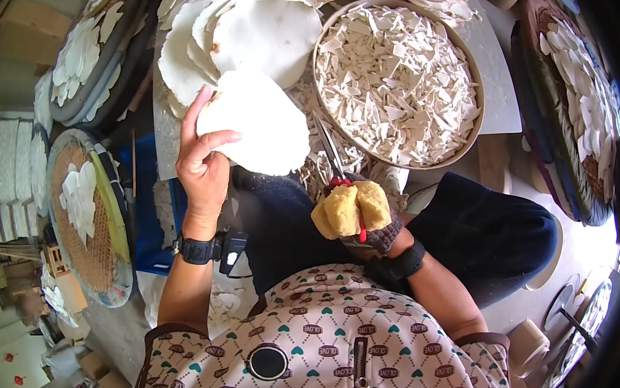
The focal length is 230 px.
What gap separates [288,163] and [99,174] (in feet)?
2.721

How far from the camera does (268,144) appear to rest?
0.264m

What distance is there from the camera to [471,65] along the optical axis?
0.297 m

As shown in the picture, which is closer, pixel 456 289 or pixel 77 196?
pixel 456 289

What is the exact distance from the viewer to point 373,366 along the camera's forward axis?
16.8 cm

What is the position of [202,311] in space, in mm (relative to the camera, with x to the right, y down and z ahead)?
(-157, 181, 291)

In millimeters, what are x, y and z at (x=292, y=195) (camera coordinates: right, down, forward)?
(-38, 3, 493)

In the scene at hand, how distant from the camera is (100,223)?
646 millimetres

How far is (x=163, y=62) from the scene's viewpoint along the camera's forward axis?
338 millimetres

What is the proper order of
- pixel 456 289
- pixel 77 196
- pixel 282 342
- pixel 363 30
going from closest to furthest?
pixel 282 342
pixel 456 289
pixel 363 30
pixel 77 196

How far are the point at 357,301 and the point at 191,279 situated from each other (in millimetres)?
217

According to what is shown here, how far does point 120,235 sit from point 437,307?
957 millimetres

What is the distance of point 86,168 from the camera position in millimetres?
590

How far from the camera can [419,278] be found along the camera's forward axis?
287mm

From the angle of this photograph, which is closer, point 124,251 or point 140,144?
point 124,251

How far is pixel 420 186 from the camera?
69.6 cm

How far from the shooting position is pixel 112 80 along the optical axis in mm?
577

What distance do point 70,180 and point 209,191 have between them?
0.984 m

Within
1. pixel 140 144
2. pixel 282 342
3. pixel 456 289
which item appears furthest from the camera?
pixel 140 144

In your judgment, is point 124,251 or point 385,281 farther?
point 124,251

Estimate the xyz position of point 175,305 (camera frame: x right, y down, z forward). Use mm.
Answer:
(-184, 160, 259)

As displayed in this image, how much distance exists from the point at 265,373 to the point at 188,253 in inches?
7.11

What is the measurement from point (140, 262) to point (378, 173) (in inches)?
40.35
